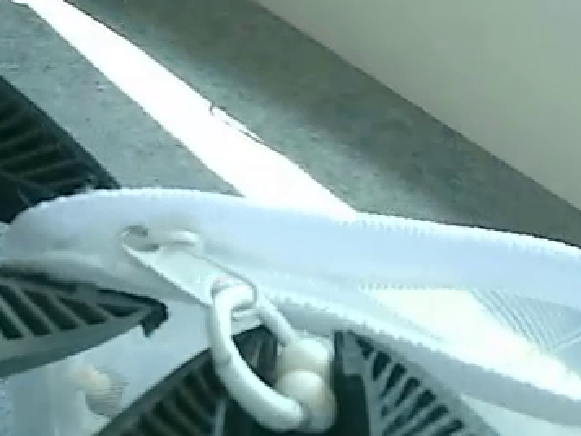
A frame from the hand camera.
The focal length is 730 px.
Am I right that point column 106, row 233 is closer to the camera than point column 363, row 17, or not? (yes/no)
Yes

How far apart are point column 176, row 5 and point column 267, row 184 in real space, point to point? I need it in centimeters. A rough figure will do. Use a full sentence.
Point column 267, row 184 lies at a distance from point column 176, row 5 of about 25 cm.

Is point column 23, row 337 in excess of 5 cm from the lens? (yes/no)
Yes

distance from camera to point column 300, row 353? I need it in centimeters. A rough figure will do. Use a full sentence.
From the lens, point column 300, row 353 is about 13 cm away.

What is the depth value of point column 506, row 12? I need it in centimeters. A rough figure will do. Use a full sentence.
The z-distance from the camera to point column 506, row 12 is 52 cm.

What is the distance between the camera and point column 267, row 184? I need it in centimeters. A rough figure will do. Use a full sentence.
The camera is separated from point column 267, row 184 by 47 cm.

